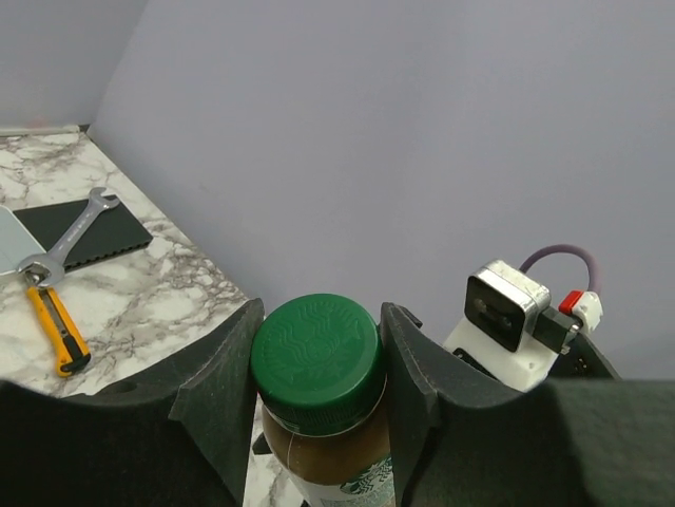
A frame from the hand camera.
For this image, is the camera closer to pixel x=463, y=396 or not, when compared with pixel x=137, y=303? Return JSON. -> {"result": true}
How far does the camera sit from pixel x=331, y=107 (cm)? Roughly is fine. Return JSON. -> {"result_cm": 65}
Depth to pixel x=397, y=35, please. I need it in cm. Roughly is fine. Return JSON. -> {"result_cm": 58}
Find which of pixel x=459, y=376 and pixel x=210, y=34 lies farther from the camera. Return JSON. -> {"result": "pixel x=210, y=34"}
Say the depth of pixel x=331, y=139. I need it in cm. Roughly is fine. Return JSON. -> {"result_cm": 66}
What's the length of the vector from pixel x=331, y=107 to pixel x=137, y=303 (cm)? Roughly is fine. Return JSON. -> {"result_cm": 42}
